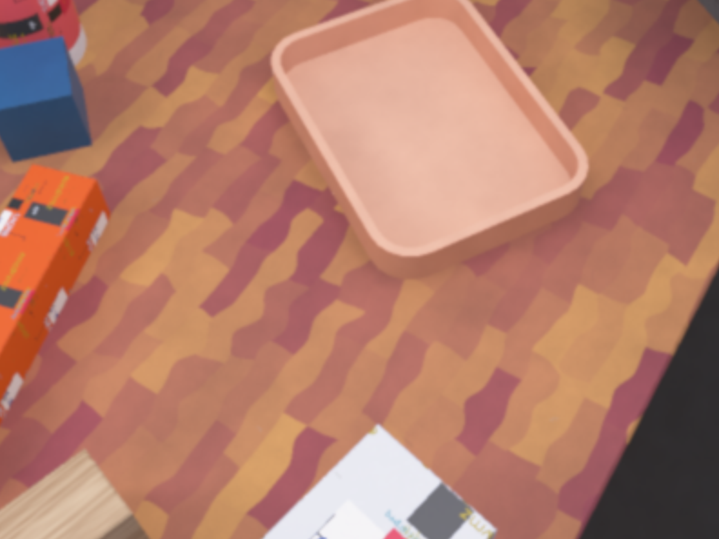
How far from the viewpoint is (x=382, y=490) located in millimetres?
471

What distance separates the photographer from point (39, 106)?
0.623 metres

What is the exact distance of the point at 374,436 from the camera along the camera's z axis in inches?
19.11

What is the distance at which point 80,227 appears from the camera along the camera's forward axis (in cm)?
60.0

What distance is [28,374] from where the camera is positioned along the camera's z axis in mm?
581

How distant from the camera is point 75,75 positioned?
0.665 m

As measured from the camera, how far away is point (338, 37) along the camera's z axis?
69.3cm

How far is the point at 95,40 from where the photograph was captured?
28.20 inches

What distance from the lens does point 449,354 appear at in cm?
58.1
